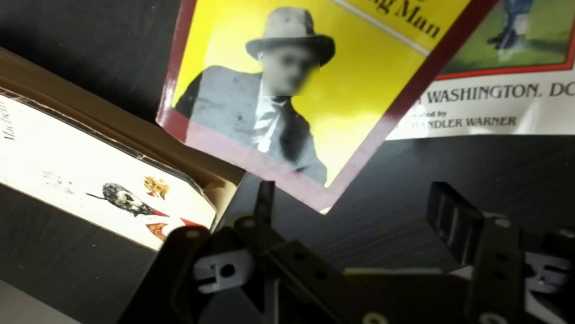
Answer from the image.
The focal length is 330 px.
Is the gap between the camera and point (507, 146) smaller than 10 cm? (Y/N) N
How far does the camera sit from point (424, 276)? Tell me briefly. In camera coordinates, point (424, 276) has a depth of 9.5 cm.
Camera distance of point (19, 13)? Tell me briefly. Looking through the camera, point (19, 13) is about 17.5 cm away.
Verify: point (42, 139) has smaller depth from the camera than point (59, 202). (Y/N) Y
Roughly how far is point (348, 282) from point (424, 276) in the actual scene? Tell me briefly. Measured point to point, point (348, 282) and point (424, 276) are 2.8 cm apart.
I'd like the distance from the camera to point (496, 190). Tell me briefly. In this image, the depth of point (496, 190) is roughly 19.0 cm.
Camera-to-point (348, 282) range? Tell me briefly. Relative to the camera, point (348, 282) sits at a depth of 8.1 cm.
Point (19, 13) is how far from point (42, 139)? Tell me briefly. From point (42, 139) to point (19, 13) it is 6.9 cm.
